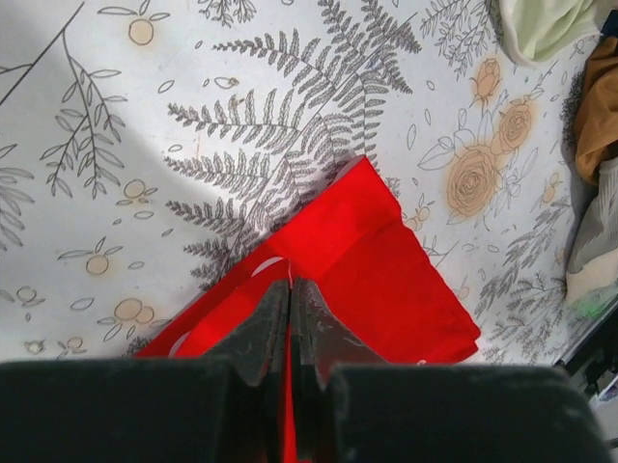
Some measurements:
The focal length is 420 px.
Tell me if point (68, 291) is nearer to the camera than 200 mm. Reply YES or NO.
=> YES.
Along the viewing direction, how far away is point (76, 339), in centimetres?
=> About 16.7 cm from the camera.
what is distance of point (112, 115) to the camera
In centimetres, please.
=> That's 14.7 cm.
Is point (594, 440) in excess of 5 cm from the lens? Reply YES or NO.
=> NO.
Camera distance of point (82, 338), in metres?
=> About 0.168 m from the camera.
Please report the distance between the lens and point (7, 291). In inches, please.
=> 5.9 in.
